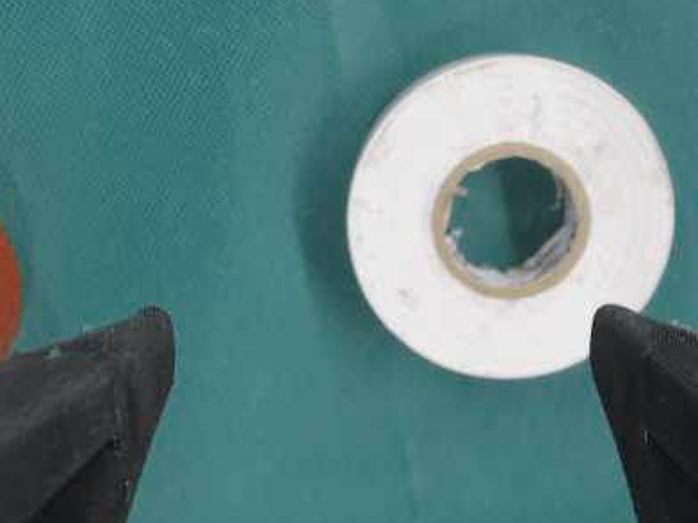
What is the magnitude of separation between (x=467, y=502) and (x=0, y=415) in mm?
201

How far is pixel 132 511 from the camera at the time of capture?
0.298m

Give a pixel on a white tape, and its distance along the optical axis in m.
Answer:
[412, 232], 0.263 m

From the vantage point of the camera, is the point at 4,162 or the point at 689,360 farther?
the point at 4,162

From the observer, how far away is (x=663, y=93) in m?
0.274

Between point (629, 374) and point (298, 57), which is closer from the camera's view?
point (629, 374)

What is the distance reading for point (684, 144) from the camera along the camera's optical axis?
0.277m

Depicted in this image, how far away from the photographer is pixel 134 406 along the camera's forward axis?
147 mm

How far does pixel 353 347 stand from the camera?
28.8 cm

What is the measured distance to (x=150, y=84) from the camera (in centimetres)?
27.4

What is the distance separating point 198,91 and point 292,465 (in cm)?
9.9

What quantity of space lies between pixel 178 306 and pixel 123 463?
0.143m

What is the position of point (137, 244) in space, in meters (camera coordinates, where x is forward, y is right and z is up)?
(0.283, -0.052, 0.004)

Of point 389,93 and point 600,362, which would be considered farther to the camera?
point 389,93

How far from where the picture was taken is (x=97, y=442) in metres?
0.133

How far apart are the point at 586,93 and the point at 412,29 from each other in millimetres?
45

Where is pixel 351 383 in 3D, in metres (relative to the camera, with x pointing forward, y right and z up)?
(0.290, 0.001, -0.031)

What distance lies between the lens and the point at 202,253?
0.283 m
